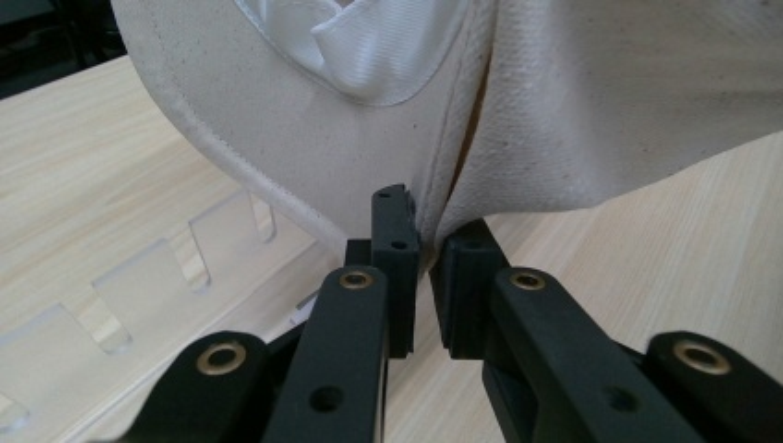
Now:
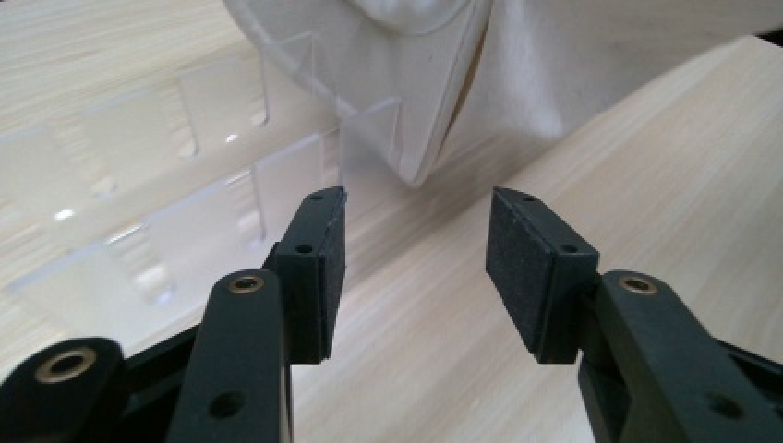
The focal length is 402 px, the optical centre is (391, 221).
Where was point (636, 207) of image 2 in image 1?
[615, 306]
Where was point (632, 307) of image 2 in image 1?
on the gripper
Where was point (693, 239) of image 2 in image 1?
hidden
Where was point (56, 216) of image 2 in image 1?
out of view
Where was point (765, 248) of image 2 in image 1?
[748, 335]
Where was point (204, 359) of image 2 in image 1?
on the gripper
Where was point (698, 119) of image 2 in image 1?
[656, 187]
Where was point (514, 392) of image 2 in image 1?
out of view
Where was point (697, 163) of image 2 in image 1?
[664, 241]
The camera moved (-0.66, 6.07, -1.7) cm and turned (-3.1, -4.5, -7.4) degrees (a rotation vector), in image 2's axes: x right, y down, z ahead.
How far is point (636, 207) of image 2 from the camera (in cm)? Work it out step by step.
In image 1: (615, 306)
Lens distortion: small
With the camera's turn undone = (615, 306) rotated by (3.1, 4.5, 7.4) degrees = (643, 318)
Shift in y = 318 - 207 = 111 px
Pixels from centre = 318 - 221 = 97 px
Depth = (focal length * move down - pixels from centre * move ahead) / shift = (402 * 6.07 - 97 * (-1.7)) / 111 = (2440.14 - (-164.9)) / 111 = 2605.04 / 111 = 23.5 cm
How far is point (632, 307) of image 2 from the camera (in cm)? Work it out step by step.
In image 1: it moves with the camera, so can't triangulate
Depth: about 6.7 cm
